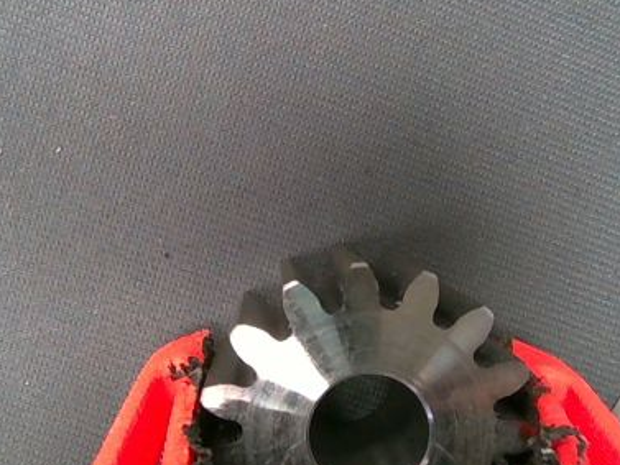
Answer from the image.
Question: the camera and the point at (596, 25) more than 4 centimeters apart? Return a boolean.
Answer: True

Question: Distance from camera to the point at (459, 181): does it exceed 5 centimeters? Return a boolean.
Answer: True

Question: Guess how far the point at (477, 214) is from the lens. In centimetres, please.
Answer: 10.2 centimeters

Question: i need the depth for the point at (252, 40)
In centimetres, please.
Answer: 9.6 centimeters

Question: How far is the point at (479, 148) from where the picture was taken? In centimetres, please.
Answer: 10.0 centimeters

Question: Give the depth of the point at (48, 4) relative to the camera. In centimetres, please.
Answer: 9.4 centimeters

Question: Depth reading at the point at (321, 92)? In centimetres, please.
Answer: 9.8 centimeters

